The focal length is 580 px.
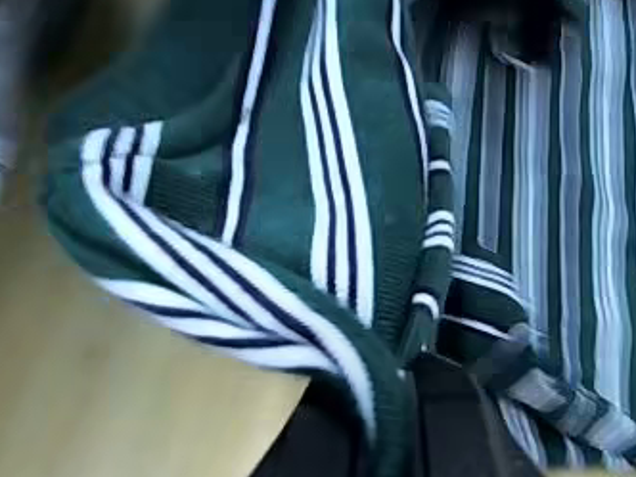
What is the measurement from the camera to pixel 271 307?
84mm

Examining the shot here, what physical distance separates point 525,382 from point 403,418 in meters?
0.139

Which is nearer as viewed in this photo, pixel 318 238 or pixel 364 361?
pixel 364 361

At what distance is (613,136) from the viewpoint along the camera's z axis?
0.257 m

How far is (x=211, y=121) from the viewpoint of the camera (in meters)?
0.126

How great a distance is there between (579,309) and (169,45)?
173 mm

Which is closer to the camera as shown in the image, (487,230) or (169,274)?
(169,274)

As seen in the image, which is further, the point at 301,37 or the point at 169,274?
the point at 301,37

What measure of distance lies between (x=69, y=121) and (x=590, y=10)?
0.254 m

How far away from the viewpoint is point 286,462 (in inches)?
2.61

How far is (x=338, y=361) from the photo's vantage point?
0.074 metres

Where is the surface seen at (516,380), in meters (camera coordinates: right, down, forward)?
(0.068, 0.049, 0.190)

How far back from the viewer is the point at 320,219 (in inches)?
4.15

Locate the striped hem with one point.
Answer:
(272, 269)

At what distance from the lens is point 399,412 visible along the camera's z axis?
69mm

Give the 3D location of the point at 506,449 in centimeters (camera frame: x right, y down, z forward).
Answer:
(2.2, 2.4, 6.3)

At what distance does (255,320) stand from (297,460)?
0.90 inches

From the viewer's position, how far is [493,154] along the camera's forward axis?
246mm
